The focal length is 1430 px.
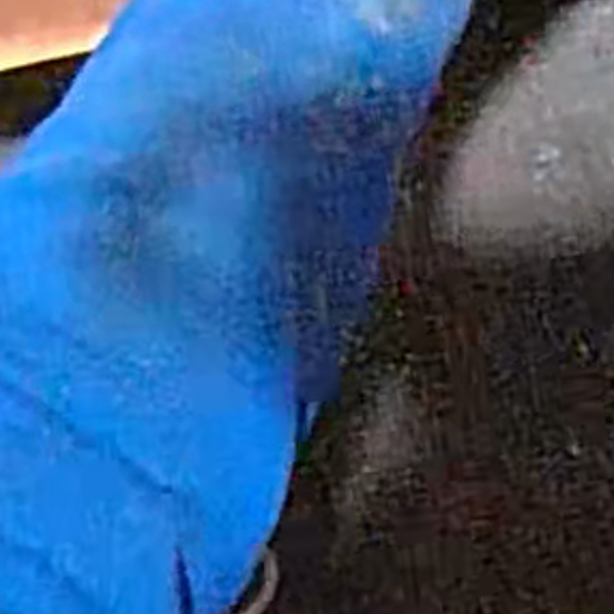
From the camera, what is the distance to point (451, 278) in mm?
548

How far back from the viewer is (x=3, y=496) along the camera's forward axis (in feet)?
0.67

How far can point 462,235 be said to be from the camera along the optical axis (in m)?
0.55

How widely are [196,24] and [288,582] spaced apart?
0.35m

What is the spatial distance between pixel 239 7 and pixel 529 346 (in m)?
0.35

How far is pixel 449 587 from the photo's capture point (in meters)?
0.55

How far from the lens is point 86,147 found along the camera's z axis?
22.0 cm

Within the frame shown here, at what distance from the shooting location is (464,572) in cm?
54.7

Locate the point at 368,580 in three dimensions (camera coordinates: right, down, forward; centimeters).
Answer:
(2.4, 10.2, 54.2)

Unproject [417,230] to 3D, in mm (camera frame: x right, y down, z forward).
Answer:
(42, -29, 546)

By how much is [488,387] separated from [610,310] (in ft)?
0.18

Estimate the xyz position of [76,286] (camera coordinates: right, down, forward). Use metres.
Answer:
(-0.033, -0.003, 0.213)

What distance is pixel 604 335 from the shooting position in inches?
21.50

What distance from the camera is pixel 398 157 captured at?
0.766 feet

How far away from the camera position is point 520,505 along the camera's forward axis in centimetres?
54.8

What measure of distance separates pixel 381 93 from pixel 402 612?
34.9 centimetres
